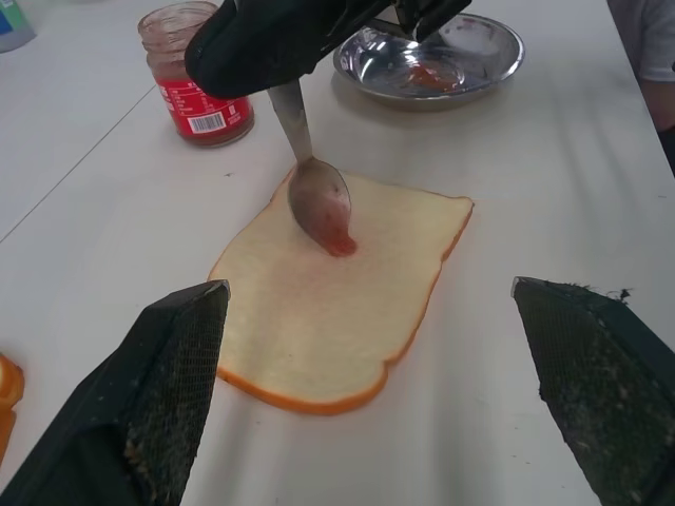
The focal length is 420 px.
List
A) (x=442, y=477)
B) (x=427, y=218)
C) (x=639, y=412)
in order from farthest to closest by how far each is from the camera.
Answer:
(x=427, y=218) > (x=442, y=477) > (x=639, y=412)

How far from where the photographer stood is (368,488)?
150mm

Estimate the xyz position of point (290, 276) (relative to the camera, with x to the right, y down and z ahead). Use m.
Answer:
(-0.023, 0.010, 0.206)

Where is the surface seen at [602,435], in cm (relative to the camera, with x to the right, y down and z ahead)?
(4.5, 3.1, 6.9)

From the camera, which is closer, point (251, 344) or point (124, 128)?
point (251, 344)

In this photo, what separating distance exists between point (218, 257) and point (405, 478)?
0.477 feet

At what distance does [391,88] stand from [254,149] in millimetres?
122

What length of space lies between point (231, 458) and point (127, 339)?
4.52 inches

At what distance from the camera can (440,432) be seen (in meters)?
0.160

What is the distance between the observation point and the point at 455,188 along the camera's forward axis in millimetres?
247

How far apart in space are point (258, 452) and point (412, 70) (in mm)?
305

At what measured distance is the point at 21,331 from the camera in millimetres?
211

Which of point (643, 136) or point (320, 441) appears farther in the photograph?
point (643, 136)

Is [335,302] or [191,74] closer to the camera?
[191,74]

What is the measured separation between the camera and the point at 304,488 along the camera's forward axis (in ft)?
0.499

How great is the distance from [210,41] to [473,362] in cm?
15.3

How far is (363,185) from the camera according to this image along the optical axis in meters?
0.240

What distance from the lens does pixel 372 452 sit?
0.157 metres

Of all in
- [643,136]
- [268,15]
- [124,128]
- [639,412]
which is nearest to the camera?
[639,412]

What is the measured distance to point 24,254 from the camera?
0.249m

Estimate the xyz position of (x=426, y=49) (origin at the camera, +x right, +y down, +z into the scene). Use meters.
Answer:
(0.076, -0.176, 0.349)

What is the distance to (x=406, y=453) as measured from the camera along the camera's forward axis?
0.156 metres

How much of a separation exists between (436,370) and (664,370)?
12.0cm
